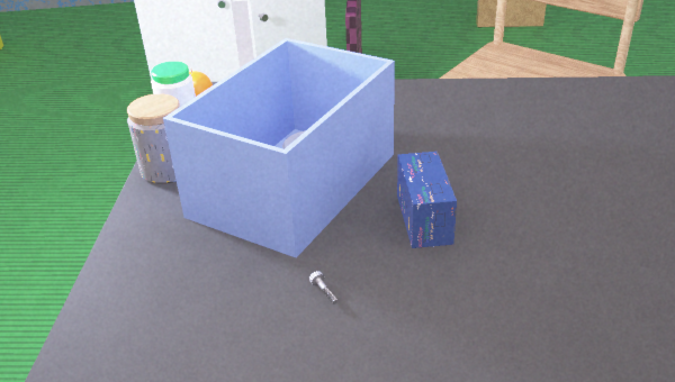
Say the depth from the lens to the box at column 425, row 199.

roughly 37.3 in

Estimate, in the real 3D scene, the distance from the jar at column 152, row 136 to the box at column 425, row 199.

roughly 17.0 in

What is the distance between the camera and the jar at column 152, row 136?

roughly 42.7 in

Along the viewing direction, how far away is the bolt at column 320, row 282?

roughly 36.0 in

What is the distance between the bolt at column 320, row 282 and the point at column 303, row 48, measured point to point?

roughly 16.8 in

